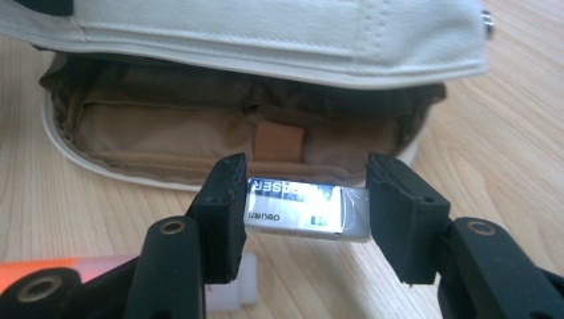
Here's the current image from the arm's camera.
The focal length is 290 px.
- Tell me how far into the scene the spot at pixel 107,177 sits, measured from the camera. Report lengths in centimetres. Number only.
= 16.9
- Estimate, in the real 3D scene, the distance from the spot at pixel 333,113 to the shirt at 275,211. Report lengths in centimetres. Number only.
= no shirt in view
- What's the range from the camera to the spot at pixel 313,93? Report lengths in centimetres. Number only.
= 17.4
